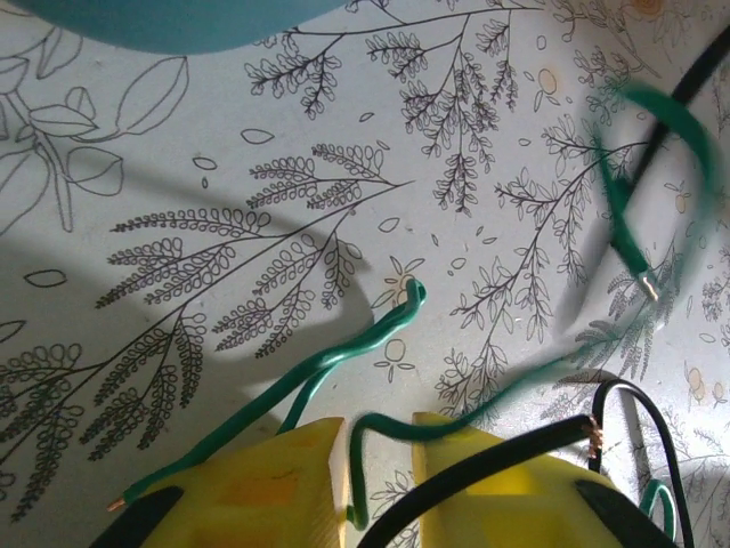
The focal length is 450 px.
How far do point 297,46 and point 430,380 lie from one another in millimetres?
86

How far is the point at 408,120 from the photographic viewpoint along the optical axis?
4.60 inches

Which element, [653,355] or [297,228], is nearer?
[297,228]

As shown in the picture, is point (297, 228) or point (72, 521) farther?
point (297, 228)

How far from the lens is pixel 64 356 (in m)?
0.073

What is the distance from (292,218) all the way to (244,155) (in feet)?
0.054

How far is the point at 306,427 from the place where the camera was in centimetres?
8.4

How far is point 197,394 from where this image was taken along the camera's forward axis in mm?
83

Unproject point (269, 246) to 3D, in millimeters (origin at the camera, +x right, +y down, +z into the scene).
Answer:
(-21, -6, 94)

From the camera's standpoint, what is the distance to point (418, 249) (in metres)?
0.113

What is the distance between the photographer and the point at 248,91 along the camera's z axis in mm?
95

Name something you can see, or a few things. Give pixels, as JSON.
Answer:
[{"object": "black strand", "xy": [502, 457]}, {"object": "green cable", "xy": [331, 363]}]

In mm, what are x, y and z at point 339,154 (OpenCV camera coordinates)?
(-7, -28, 105)

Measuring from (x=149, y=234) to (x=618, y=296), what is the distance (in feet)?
0.494

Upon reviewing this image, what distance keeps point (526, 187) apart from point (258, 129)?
0.084m

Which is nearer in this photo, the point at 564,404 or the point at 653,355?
the point at 564,404

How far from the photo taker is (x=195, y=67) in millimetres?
90

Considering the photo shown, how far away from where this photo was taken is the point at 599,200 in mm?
157
